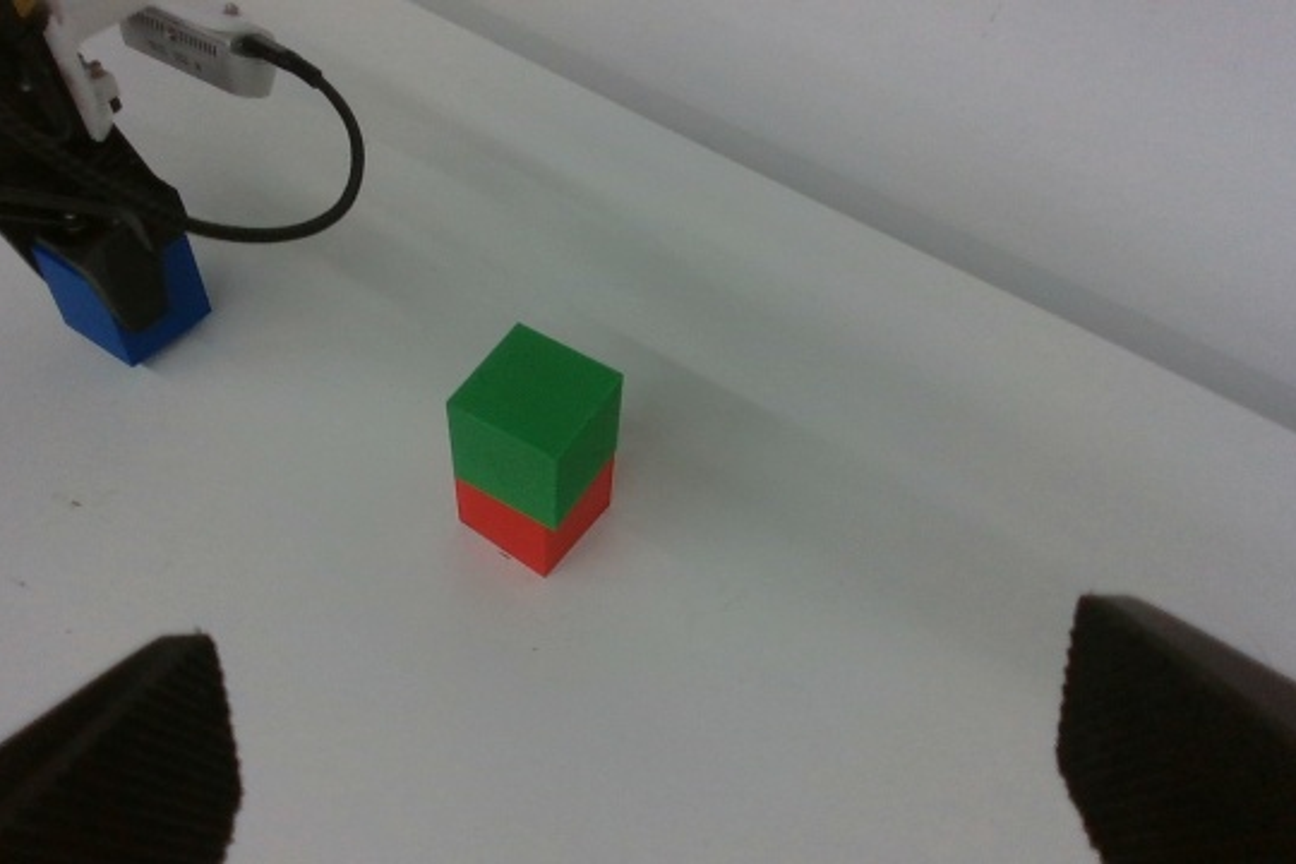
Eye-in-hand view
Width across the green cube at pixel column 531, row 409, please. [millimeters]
70 millimeters
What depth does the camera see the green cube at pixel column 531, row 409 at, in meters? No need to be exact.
0.42 meters
